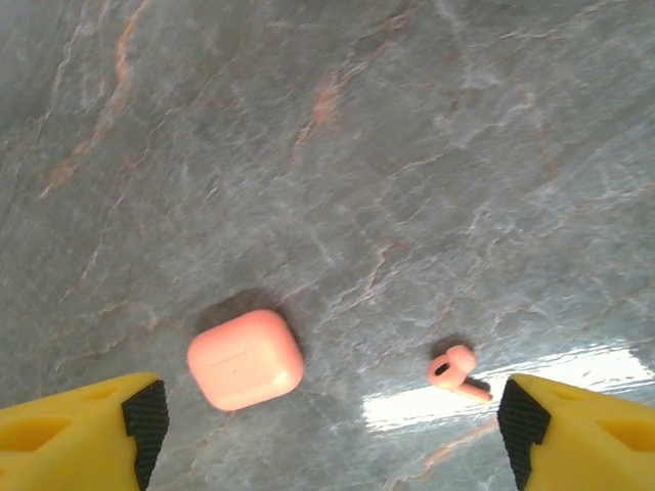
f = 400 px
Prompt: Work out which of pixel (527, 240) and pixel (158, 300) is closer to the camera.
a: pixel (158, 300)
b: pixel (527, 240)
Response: b

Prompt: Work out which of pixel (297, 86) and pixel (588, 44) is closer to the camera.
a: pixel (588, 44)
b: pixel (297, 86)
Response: a

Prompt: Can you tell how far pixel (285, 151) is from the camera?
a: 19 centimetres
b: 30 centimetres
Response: a

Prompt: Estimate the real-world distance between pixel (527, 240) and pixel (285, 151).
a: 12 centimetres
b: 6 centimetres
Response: a

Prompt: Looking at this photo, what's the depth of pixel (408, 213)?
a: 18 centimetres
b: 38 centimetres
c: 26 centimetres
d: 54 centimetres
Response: a

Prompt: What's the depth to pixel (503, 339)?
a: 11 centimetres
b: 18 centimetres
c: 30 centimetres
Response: b

